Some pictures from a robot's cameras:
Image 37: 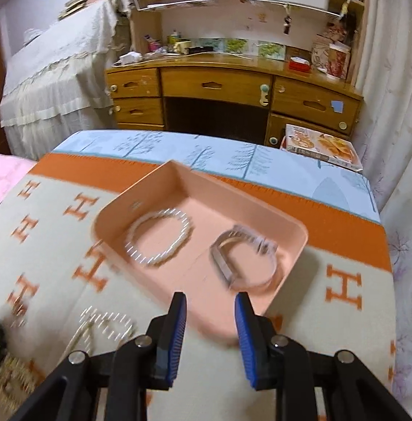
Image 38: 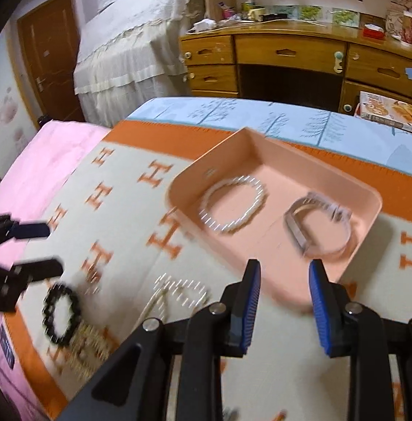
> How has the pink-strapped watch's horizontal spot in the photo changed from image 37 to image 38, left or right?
right
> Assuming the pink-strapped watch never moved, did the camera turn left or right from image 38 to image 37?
right
